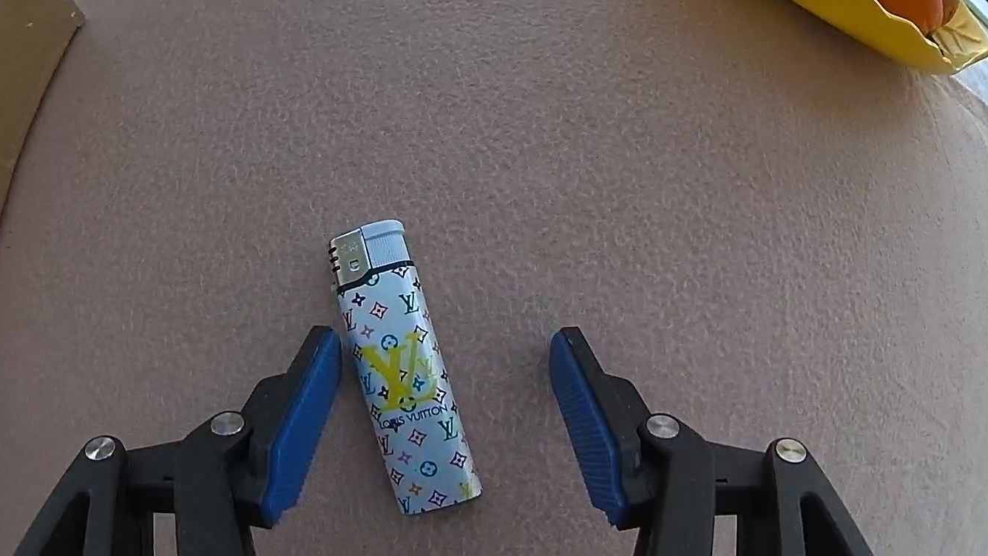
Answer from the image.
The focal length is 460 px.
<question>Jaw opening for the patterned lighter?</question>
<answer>2.3 cm.</answer>
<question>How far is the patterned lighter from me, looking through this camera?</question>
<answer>11.8 cm.</answer>
